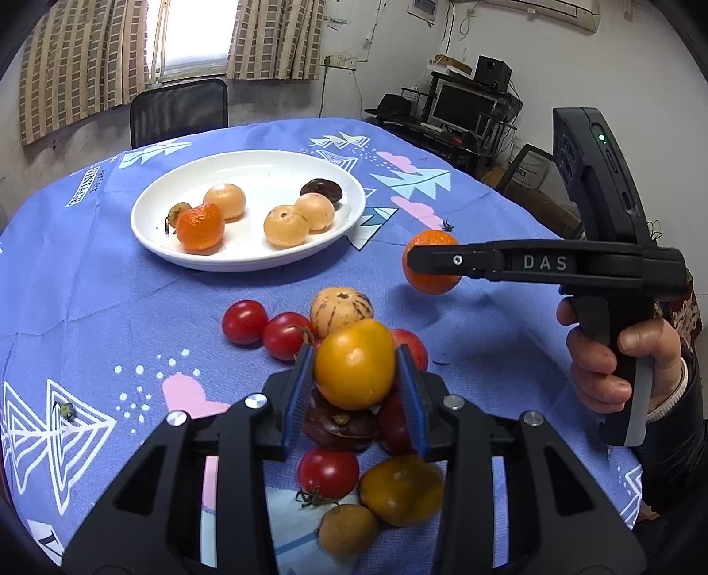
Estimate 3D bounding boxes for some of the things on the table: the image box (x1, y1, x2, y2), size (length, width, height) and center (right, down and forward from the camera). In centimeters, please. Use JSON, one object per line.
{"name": "red cherry tomato", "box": [222, 300, 268, 345], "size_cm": [3.0, 2.3, 2.1], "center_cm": [-7.1, 2.5, 16.6]}

